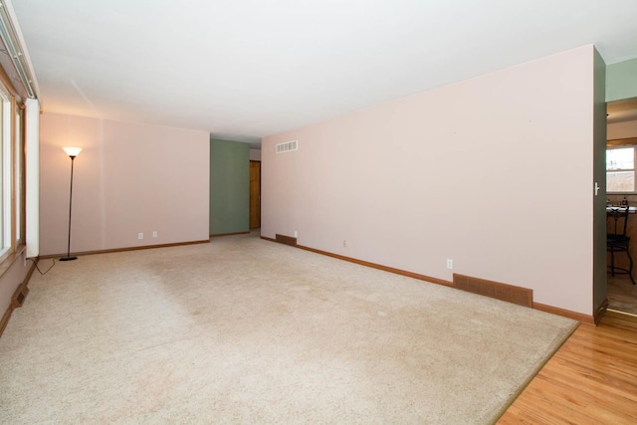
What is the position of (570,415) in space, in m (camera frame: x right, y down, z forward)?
(1.34, 1.08, 1.59)

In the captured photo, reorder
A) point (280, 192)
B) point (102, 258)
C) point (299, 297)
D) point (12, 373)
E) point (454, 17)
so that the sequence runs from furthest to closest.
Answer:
point (280, 192) → point (102, 258) → point (299, 297) → point (454, 17) → point (12, 373)

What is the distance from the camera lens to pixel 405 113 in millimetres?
4180

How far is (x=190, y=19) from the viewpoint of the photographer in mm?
2324

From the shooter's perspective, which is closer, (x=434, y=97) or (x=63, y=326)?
(x=63, y=326)

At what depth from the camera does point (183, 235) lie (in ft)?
21.5

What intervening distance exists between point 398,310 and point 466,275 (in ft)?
3.77

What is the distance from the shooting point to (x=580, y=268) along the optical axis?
2.77 metres

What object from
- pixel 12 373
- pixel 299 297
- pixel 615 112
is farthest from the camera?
pixel 615 112

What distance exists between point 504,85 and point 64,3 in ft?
12.9

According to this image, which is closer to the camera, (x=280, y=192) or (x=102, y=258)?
(x=102, y=258)

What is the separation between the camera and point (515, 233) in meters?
3.17

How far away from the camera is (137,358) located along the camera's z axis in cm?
210

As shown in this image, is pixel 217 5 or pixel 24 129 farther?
pixel 24 129

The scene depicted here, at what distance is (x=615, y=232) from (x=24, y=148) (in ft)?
25.7

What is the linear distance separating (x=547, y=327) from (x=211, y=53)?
3931 mm

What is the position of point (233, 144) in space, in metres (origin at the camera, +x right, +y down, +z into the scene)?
(-2.22, -1.77, 7.85)

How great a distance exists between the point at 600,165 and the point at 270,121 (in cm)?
474

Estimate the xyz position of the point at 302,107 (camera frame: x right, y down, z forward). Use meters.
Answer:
(-0.26, -1.64, 4.73)

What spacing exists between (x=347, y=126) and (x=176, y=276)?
11.5ft

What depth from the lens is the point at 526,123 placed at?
306 centimetres

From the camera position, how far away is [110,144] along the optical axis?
5.62m

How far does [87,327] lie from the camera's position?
2578 millimetres
